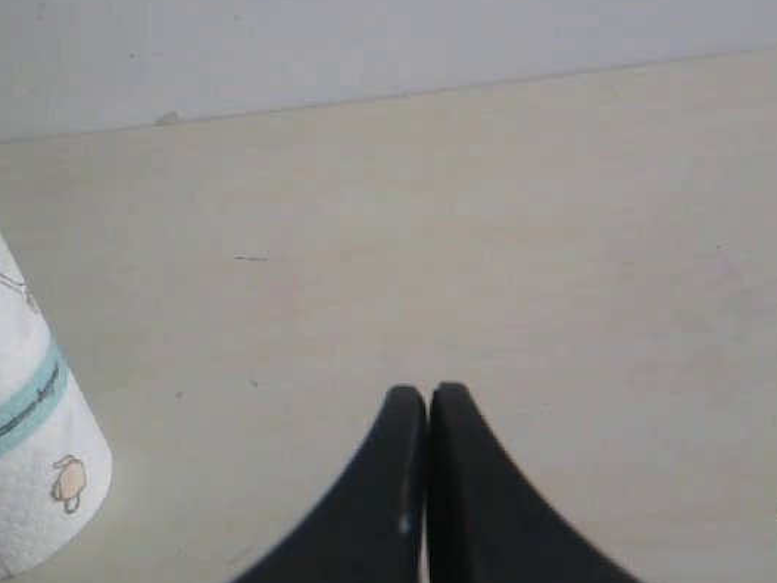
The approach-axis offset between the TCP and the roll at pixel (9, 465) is 0.138 m.
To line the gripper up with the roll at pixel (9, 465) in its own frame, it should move 0.163 m left and 0.109 m down.
